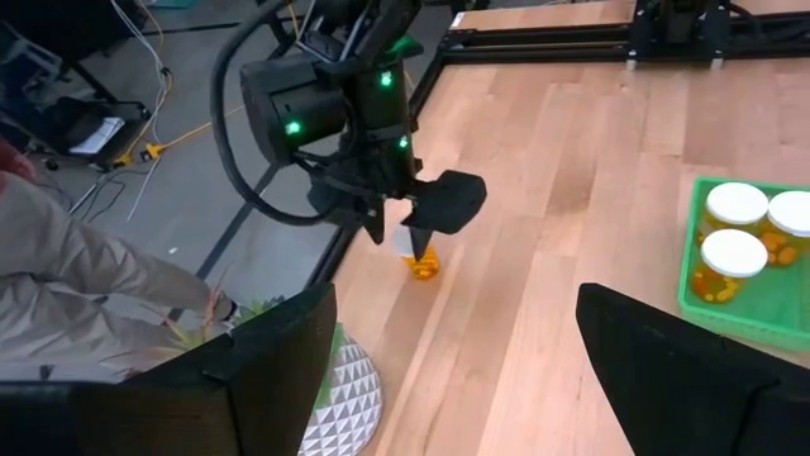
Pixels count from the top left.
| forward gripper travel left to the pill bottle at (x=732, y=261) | 22.3 centimeters |
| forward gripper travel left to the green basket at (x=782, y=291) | 24.6 centimeters |
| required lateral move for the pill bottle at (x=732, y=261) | Right |
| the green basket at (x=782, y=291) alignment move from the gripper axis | Right 34.3 centimeters, then down 12.9 centimeters |
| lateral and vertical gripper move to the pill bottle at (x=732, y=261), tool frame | Right 26.7 centimeters, then down 8.7 centimeters |
